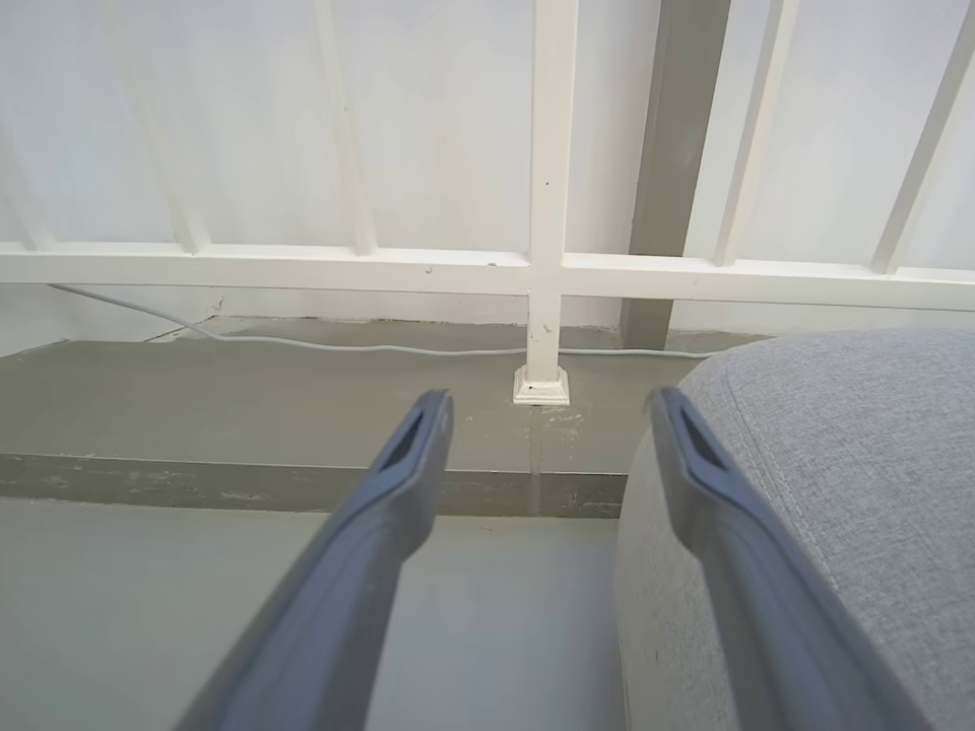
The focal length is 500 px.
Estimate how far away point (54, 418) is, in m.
0.592
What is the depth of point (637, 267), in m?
0.562
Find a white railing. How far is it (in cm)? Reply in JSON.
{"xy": [192, 262], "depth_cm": 55.3}
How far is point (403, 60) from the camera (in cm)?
66.8
